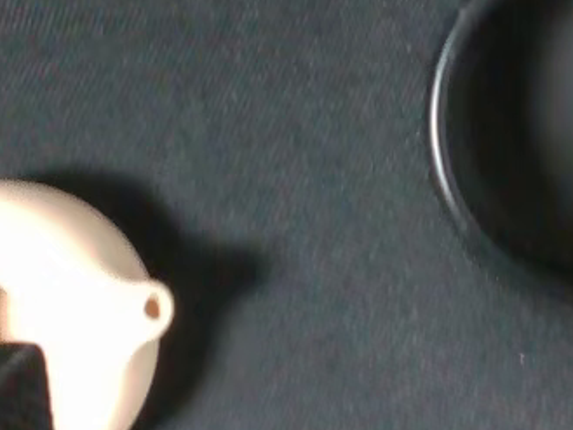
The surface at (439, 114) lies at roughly 24 centimeters from the camera.
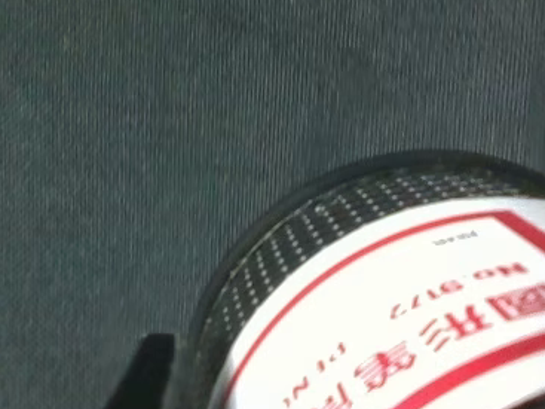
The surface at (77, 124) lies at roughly 30 centimeters from the camera.
